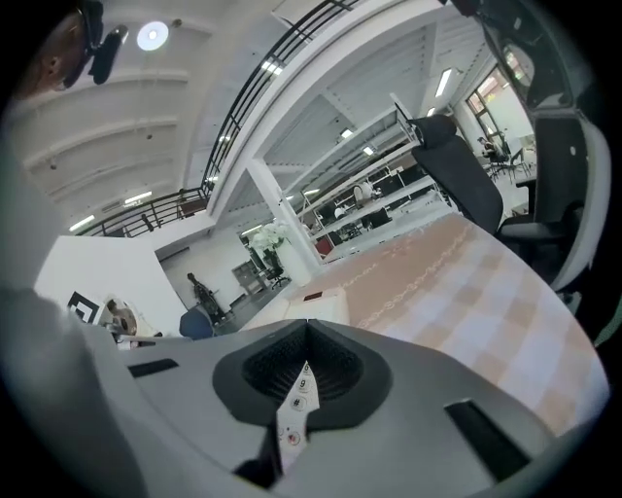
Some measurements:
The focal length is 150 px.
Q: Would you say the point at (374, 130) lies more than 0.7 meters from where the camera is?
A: yes
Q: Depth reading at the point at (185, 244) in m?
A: Approximately 3.75 meters.
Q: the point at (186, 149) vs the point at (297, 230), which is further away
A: The point at (186, 149) is deeper.
